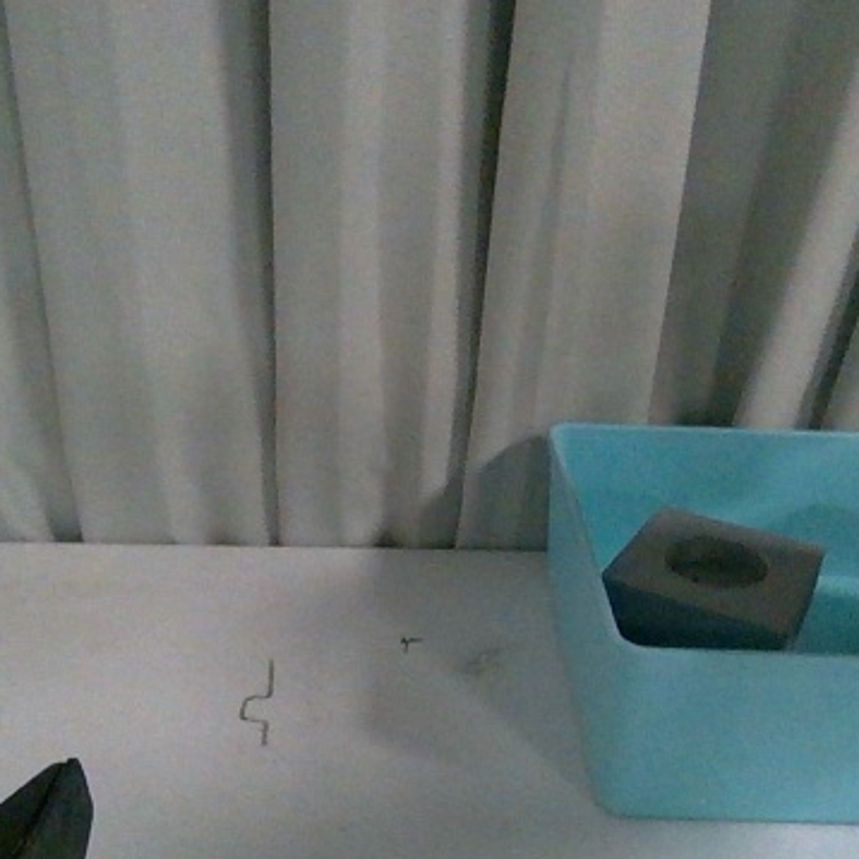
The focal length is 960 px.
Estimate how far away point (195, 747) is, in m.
0.489
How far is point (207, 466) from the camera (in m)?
0.619
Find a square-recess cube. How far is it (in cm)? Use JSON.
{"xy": [699, 581], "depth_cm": 48.4}
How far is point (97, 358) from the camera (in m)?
0.568
